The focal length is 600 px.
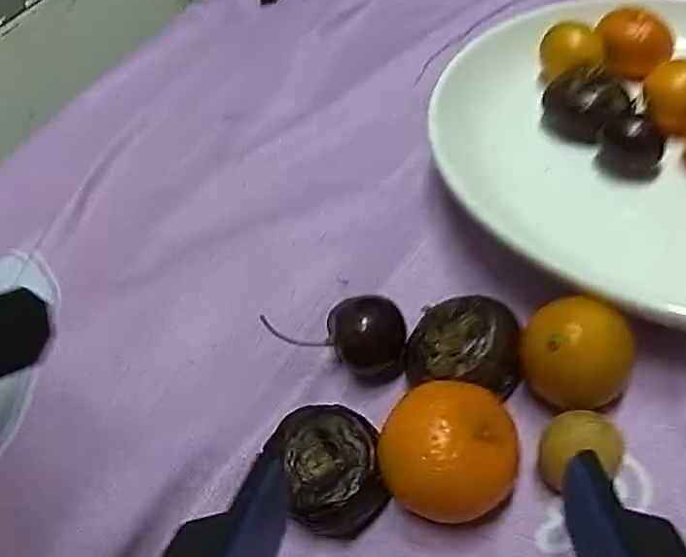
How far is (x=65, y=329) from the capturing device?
0.27 metres

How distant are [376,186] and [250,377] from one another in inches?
4.50

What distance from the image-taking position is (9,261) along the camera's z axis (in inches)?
12.96

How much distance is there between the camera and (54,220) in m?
0.35

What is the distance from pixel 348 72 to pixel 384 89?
4.4 cm

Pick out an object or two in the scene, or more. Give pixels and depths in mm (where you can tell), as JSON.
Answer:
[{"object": "small yellow fruit", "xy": [582, 445]}, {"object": "dark cherry", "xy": [369, 334], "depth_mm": 199}, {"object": "white oval plate", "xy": [532, 222]}]

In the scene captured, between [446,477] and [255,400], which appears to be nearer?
[446,477]

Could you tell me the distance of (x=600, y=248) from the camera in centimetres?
21.7

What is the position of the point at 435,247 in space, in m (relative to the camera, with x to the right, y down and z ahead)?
(0.039, -0.013, 0.250)

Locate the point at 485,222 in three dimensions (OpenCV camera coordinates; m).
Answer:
(0.049, -0.020, 0.202)

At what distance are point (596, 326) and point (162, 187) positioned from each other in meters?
0.26

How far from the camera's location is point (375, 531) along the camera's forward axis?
0.566 ft

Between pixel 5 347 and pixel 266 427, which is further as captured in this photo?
pixel 266 427

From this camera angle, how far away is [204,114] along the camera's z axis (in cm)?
39.1

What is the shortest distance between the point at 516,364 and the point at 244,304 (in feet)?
0.39

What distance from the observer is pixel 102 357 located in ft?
0.83

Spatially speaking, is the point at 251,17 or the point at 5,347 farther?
the point at 251,17

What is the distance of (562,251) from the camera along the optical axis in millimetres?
219
